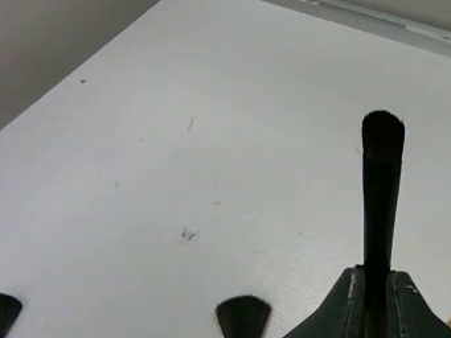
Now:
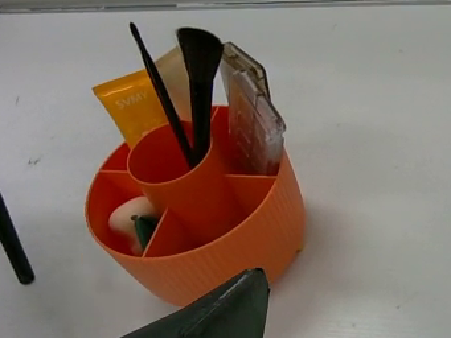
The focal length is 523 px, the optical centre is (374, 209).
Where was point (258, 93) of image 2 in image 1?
out of view
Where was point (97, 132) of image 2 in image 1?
[272, 217]
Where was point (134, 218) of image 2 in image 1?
out of view
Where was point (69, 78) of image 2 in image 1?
[256, 109]
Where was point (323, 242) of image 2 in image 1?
out of view
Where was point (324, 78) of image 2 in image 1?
out of view
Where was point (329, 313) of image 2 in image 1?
out of view
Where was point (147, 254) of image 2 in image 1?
out of view
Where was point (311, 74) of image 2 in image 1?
out of view
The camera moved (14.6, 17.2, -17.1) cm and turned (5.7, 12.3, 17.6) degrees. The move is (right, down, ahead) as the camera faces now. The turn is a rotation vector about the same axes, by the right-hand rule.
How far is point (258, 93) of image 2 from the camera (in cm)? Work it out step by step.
Match in image 1: out of view, so can't triangulate
Depth ≈ 32.9 cm
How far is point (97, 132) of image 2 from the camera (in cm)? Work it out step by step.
Match in image 1: (272, 217)
Lens distortion: small
Without the rotation = (272, 217) rotated by (-5.7, -12.3, -17.6) degrees = (165, 322)
Parallax in y = 322 - 132 = 190 px
Pixels from centre = 322 - 209 = 113 px
Depth = (focal length × move down - pixels from centre × move ahead) / parallax = (523 × 17.2 - 113 × (-17.1)) / 190 = (8995.6 - (-1932.3)) / 190 = 10927.9 / 190 = 57.5 cm
